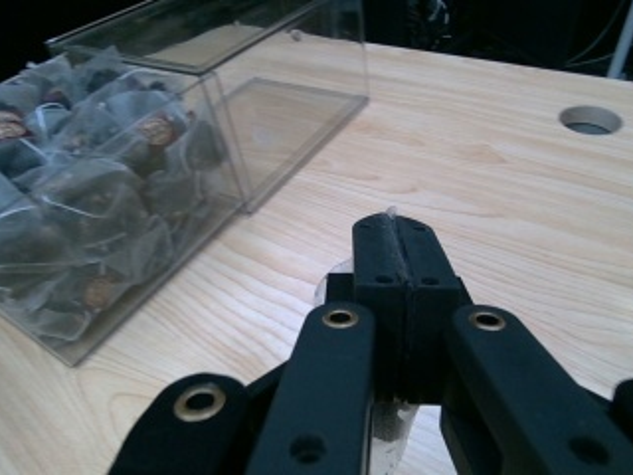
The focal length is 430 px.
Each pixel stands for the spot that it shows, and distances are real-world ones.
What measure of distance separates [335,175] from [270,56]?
10.1cm

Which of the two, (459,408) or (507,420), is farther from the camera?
(459,408)

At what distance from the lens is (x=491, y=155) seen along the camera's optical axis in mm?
333

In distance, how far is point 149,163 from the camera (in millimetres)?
250

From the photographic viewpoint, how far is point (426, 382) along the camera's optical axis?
82mm

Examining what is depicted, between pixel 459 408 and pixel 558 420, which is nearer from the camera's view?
pixel 558 420

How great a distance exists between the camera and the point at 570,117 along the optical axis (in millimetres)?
373

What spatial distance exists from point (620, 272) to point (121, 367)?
11.39 inches

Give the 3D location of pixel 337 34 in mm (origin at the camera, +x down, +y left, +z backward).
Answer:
(-164, -18, -347)

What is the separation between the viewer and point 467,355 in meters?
0.065

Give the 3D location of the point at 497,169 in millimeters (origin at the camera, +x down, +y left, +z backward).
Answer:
(-53, -140, -320)

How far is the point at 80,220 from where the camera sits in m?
0.228

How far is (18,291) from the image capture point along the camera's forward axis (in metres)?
0.214

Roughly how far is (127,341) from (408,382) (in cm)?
22.0

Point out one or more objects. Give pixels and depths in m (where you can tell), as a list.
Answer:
- box (260, 109): 0.299 m
- thin translucent scrap (388, 440)

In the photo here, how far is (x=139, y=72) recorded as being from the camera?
283 mm
